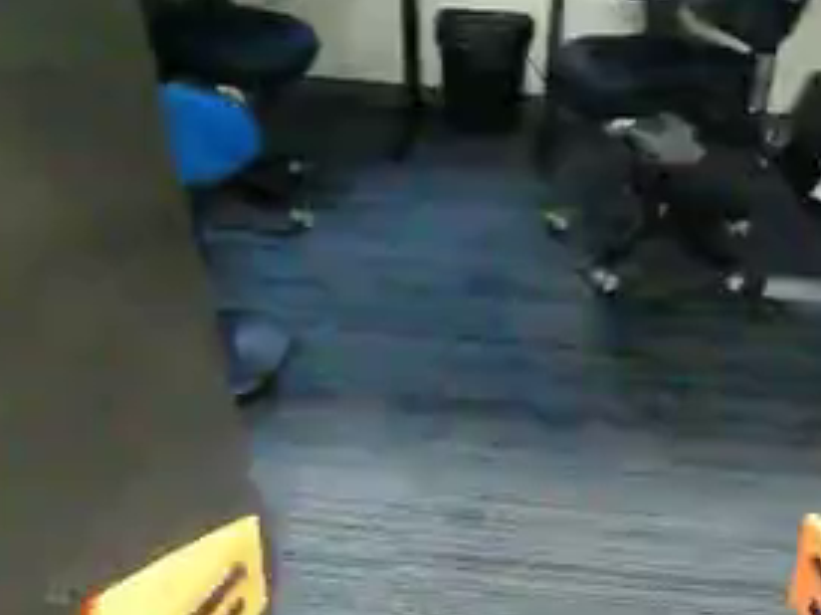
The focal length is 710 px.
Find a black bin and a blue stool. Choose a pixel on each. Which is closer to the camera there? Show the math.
Black bin: at (482, 46), depth: about 266.1 cm
Blue stool: at (210, 129), depth: about 122.7 cm
Compare the depths: 122.7 < 266.1
Answer: blue stool
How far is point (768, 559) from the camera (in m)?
1.29
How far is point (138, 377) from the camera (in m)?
0.68
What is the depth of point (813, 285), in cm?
189.0
